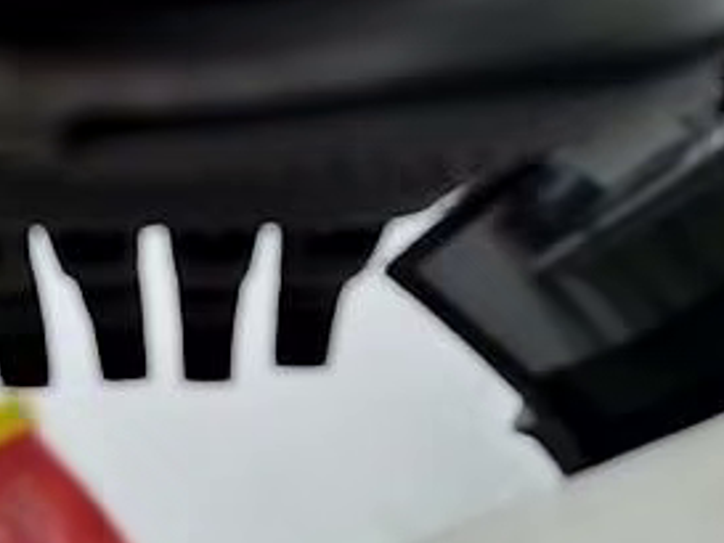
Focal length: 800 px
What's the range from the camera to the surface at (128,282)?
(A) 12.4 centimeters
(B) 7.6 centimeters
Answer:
(A)
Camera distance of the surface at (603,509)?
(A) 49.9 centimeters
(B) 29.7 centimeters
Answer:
(A)
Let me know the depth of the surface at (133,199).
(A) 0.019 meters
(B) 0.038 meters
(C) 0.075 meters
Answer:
(C)
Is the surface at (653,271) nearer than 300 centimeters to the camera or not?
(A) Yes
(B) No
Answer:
(A)
